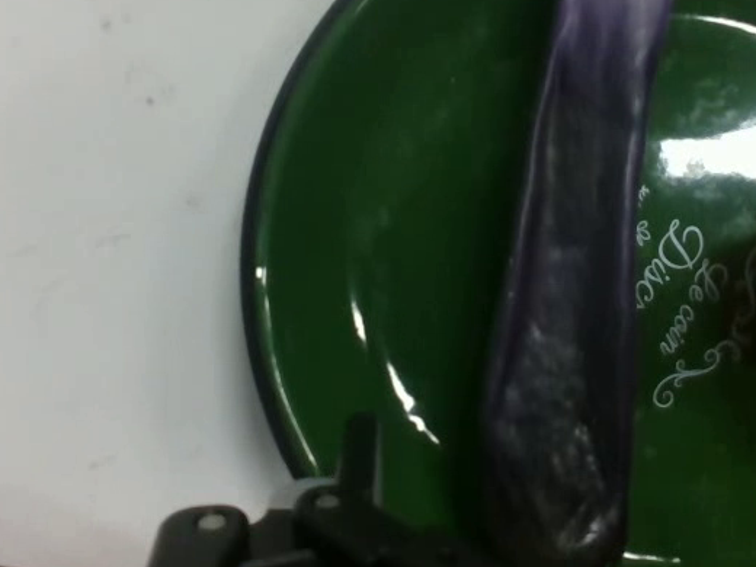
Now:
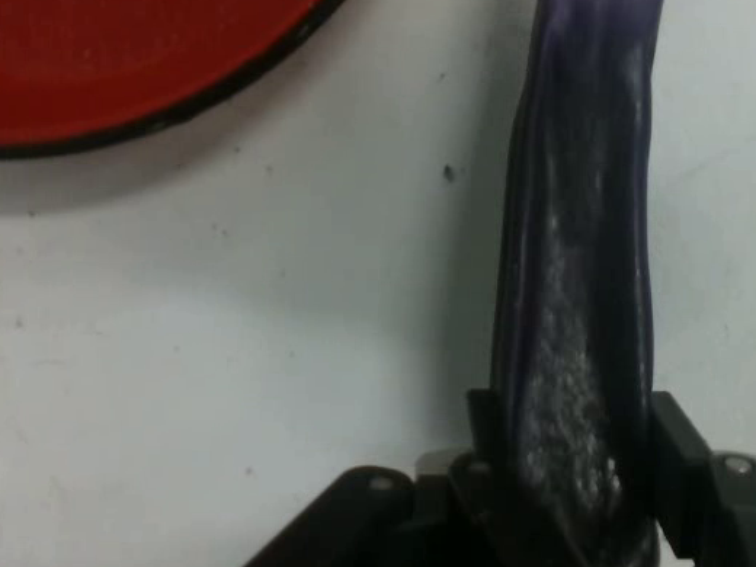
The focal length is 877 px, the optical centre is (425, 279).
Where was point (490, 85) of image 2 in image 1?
out of view
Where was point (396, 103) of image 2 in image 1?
out of view
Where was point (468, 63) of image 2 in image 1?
out of view
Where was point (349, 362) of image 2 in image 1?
out of view
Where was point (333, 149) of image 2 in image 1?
out of view
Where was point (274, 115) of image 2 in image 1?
out of view
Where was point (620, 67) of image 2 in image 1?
moved
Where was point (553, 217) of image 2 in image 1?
moved
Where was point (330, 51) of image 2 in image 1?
out of view
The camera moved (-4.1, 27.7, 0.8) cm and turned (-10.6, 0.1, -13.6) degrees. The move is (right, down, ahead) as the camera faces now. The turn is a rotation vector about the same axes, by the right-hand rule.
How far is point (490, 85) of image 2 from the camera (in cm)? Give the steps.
Same point in image 1: out of view, so can't triangulate
Depth by eye ≈ 22.9 cm
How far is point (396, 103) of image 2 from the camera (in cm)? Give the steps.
Same point in image 1: out of view, so can't triangulate
Depth by eye ≈ 23.1 cm
